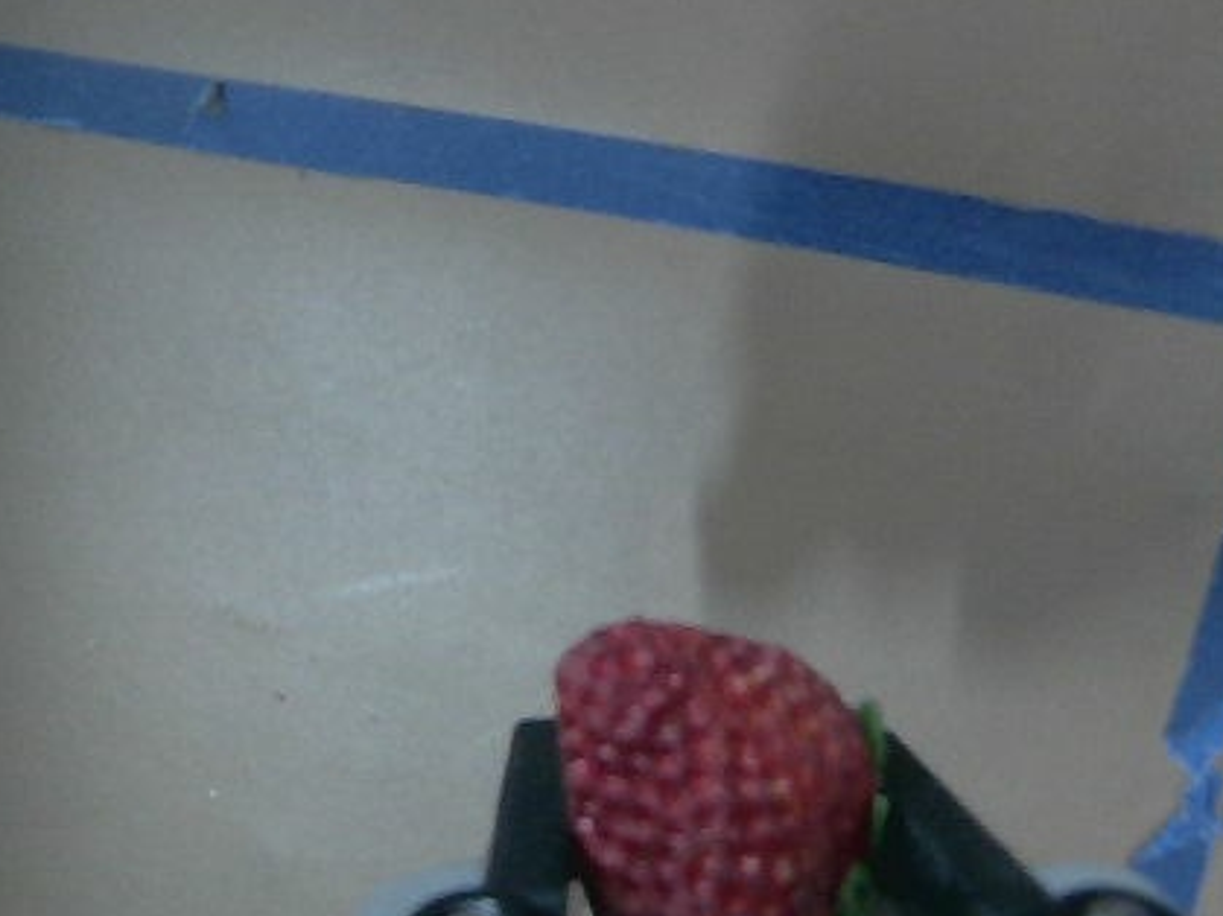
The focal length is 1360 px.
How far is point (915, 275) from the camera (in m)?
0.162
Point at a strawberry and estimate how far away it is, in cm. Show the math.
Position in the image: (719, 780)
Edges: (567, 793), (874, 793)
Size in pixels = 874 - 567 = 307 px
Physical size ≈ 3.0 cm
Depth = focal length × physical size / size in pixels = 1360 × 3.0 / 307 = 13.3 cm
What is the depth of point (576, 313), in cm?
17.1
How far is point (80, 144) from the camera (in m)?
0.178
